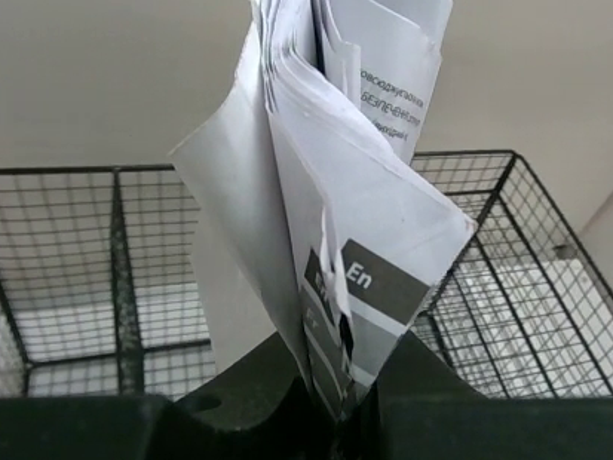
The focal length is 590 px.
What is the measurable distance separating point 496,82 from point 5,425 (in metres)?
0.51

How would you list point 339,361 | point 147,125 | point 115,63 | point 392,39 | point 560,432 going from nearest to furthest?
point 560,432, point 339,361, point 392,39, point 115,63, point 147,125

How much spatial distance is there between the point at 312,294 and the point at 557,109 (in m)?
0.53

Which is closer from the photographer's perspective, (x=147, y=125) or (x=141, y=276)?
(x=147, y=125)

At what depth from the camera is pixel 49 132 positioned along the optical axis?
450mm

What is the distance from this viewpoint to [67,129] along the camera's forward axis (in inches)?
17.76

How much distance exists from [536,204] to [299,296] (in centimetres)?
63.0

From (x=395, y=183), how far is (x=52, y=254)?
0.52 meters

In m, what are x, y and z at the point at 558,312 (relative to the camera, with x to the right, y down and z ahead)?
(0.299, 0.098, 0.670)

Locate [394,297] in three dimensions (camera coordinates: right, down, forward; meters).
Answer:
(0.013, 0.010, 0.084)

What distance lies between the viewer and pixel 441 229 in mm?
84

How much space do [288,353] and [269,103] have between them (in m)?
0.04

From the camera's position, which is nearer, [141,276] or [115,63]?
[115,63]

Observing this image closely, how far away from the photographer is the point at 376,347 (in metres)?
0.08

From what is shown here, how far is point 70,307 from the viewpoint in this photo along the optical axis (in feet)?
1.94

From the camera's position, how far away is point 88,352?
566 mm

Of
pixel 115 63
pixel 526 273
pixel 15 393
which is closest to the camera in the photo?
pixel 115 63

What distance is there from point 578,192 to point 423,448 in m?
0.70

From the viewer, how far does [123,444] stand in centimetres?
3.4

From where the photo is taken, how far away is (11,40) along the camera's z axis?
0.39 metres

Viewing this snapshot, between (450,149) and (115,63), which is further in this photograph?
(450,149)

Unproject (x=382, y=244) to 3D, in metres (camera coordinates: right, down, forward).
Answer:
(0.011, 0.002, 0.083)

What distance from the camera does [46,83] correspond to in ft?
1.37
